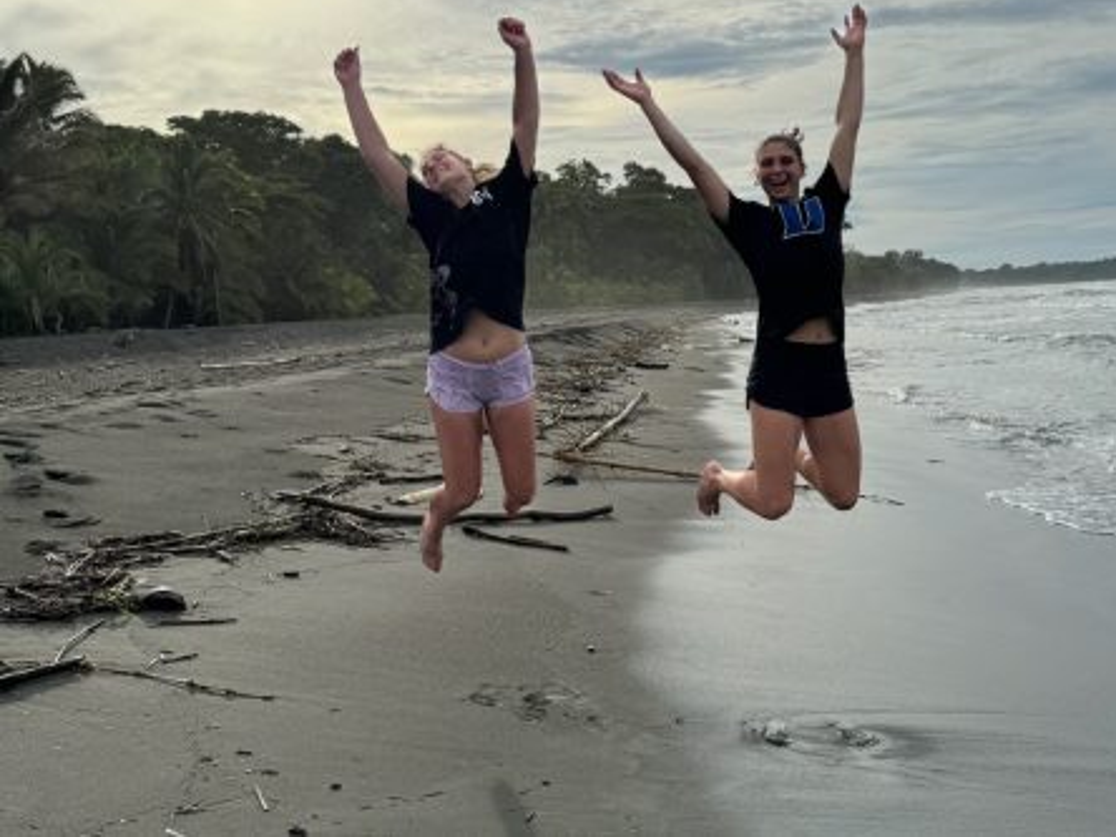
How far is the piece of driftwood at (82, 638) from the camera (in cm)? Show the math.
Edge pixels: (57, 661), (100, 618)
True size: about 27.1 cm
Size in the image = sqrt((100 - 57)^2 + (661 - 618)^2) = 61 px
Focal length: about 1240 px
Distance = focal length * true size / size in the image = 1240 * 27.1 / 61 = 550.9 cm
